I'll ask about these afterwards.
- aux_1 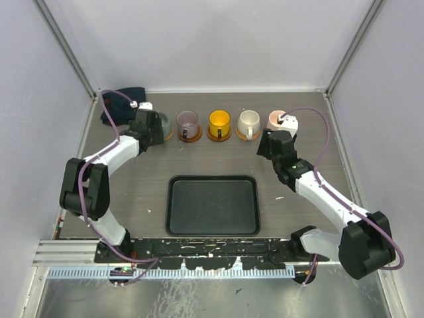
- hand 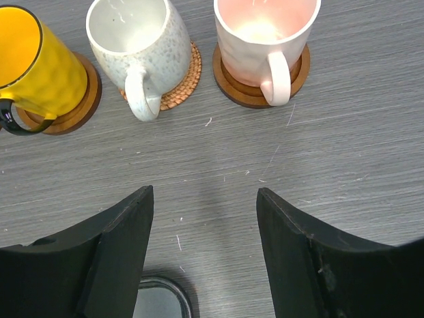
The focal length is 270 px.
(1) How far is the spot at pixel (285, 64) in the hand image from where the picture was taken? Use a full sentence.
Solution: Looking through the camera, the spot at pixel (285, 64) in the hand image is about 21.9 centimeters away.
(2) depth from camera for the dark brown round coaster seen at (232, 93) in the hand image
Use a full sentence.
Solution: The distance between the lens and the dark brown round coaster seen at (232, 93) in the hand image is 29.8 centimeters.
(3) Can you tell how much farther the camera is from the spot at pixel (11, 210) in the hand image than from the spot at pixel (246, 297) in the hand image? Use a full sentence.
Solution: How much farther the spot at pixel (11, 210) in the hand image is than the spot at pixel (246, 297) in the hand image from the camera: 4.4 centimeters.
